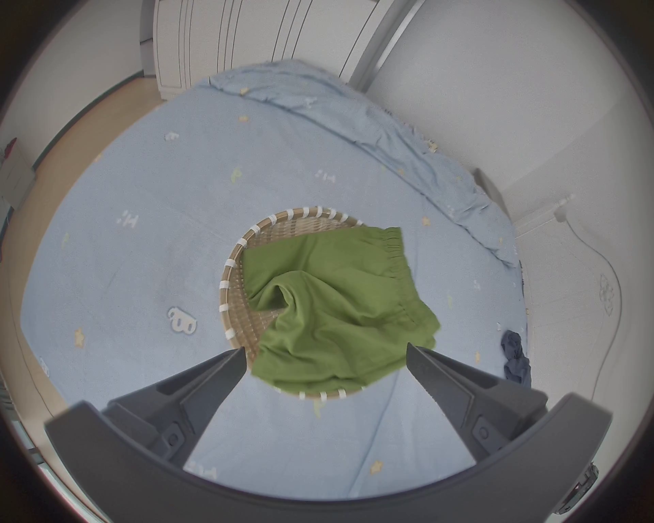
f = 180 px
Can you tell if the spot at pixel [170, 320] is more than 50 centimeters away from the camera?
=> no
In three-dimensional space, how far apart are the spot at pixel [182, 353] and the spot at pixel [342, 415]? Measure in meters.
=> approx. 0.276 meters
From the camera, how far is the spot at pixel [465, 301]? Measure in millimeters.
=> approx. 449 millimeters
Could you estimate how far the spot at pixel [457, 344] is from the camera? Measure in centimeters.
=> approx. 38.3 centimeters
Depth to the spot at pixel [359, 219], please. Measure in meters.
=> approx. 0.391 meters
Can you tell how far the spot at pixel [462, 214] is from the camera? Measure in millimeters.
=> approx. 560 millimeters
